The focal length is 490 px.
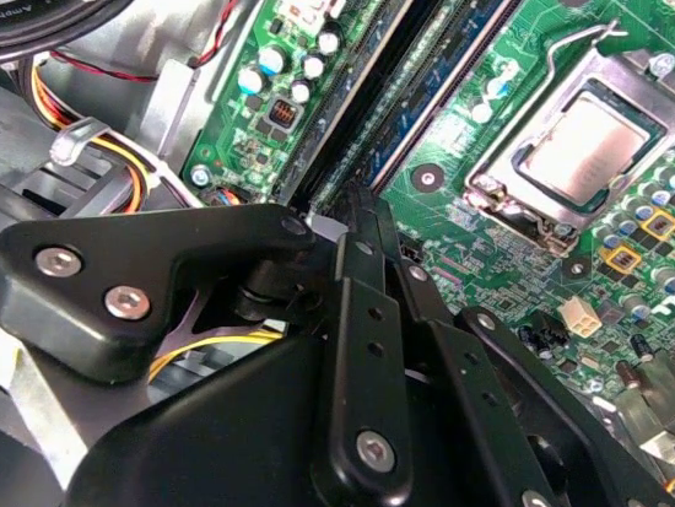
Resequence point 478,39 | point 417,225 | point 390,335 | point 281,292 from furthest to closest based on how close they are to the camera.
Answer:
1. point 417,225
2. point 478,39
3. point 281,292
4. point 390,335

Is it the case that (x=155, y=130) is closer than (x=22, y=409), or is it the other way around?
(x=22, y=409)

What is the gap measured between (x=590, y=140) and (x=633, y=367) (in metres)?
0.12

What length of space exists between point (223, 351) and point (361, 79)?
6.37 inches

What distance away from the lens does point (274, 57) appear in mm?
152

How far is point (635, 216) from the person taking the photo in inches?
7.16

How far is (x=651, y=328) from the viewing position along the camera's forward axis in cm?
21.7

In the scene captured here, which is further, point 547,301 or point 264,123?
point 547,301

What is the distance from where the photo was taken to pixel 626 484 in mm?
88

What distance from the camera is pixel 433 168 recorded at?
17.9 cm

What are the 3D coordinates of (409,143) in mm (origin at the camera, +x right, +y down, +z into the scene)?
(25, -39, 171)

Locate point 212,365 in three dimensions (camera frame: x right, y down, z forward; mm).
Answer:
(-66, 59, 255)

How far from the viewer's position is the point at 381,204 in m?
0.16

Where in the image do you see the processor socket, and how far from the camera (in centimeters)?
(572, 156), 16.9 centimeters

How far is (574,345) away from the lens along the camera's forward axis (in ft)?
0.73

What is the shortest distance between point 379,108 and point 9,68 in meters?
0.11

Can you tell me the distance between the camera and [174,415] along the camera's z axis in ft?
0.21

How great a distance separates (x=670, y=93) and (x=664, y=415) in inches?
5.37
